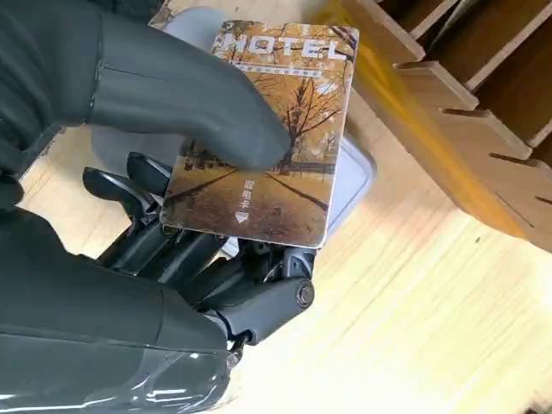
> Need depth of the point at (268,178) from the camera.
0.119 m.
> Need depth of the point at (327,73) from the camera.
0.124 m.
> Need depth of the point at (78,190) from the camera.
0.194 m.
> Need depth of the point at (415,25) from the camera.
0.134 m.
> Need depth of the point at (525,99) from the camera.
0.147 m.
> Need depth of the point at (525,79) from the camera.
0.156 m.
